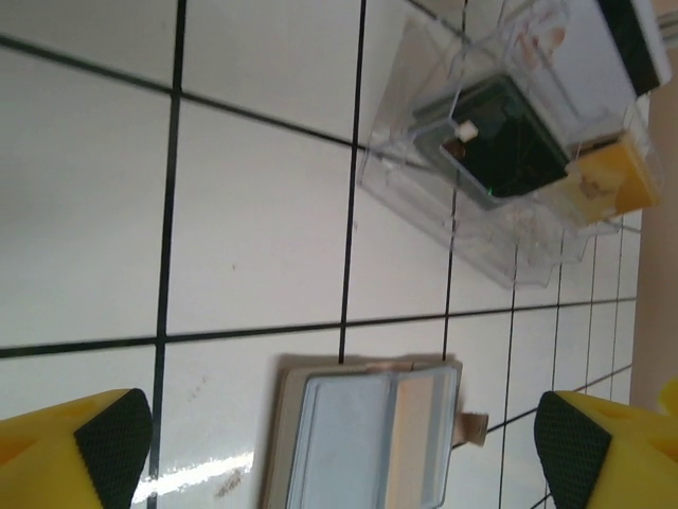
Q: Moving sideways at a steady speed, the yellow card located at 609,175 would exit the picture quickest by heading which way, right or left? Return JSON.
A: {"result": "right"}
Q: If the arm adds an item to the left end of the row formed by the yellow card located at 609,175 and the tan credit card located at 422,423, which one does it go next to, the tan credit card located at 422,423 or the yellow card located at 609,175? Return JSON.
A: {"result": "the tan credit card"}
Q: To close up the packing gap between the gripper and the dark card located at 498,148, which direction should the dark card located at 498,148 be pushed, as seen from the camera, right or left? Return JSON.
A: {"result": "left"}
Q: Counting pixel columns from the left edge, does the dark card located at 498,148 come after the middle column? Return JSON.
A: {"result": "yes"}
